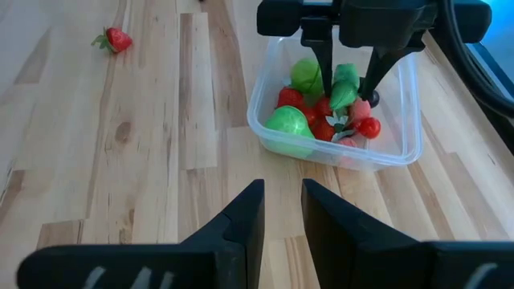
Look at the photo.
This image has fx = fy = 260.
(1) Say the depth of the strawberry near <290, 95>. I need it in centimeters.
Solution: Roughly 32.0 centimeters.
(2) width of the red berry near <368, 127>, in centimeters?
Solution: Around 2.4 centimeters across.
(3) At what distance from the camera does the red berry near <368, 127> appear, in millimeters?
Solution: Estimated at 307 millimeters.
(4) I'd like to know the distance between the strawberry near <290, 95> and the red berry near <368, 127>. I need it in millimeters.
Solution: Close to 99 millimeters.
